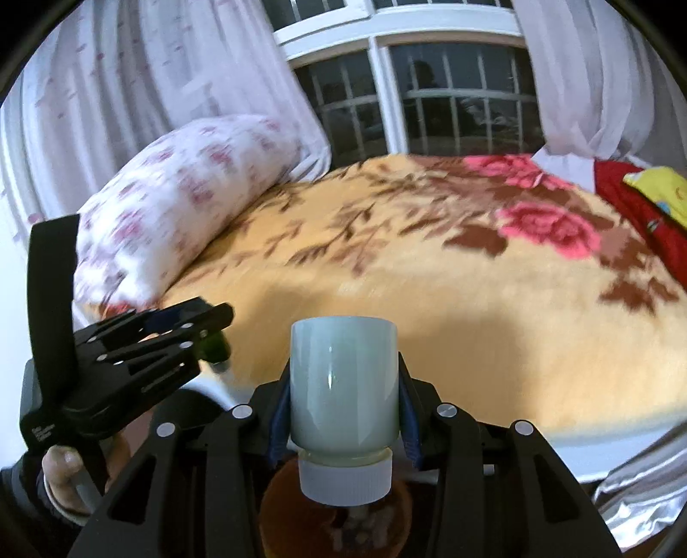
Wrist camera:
more distant: the green bottle seen at 217,346 or the pale green-white bottle seen at 342,386: the green bottle
distance from camera to the spot at 384,391: 0.09 m
closer to viewer the spot at 308,253 vs the spot at 233,432: the spot at 233,432
distant one of the spot at 371,79, the spot at 252,459: the spot at 371,79
range to the spot at 335,269: 0.35 m
distance the pale green-white bottle seen at 342,386 to the green bottle seen at 217,346: 0.15 m
the spot at 192,305 observed depth: 0.19 m
